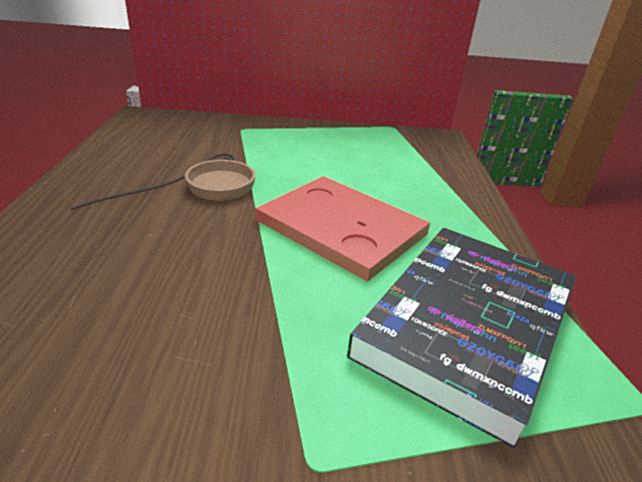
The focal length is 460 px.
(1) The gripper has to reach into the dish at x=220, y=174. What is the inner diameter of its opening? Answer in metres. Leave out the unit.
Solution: 0.090
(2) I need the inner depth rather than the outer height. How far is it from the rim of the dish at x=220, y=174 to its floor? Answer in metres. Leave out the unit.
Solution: 0.015
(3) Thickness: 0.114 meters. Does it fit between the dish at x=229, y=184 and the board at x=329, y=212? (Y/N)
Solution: N
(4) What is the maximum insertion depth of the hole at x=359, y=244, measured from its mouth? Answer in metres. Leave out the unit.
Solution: 0.005
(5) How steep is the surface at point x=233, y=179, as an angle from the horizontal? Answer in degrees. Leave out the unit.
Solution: 0
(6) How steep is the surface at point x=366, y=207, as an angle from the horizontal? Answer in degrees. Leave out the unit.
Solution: 0
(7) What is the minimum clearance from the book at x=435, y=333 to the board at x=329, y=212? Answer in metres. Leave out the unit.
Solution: 0.024
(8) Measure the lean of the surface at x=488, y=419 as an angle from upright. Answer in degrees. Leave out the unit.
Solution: 0
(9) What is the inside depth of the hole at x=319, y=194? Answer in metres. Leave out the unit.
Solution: 0.003
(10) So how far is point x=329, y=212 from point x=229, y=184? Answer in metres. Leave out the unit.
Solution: 0.168
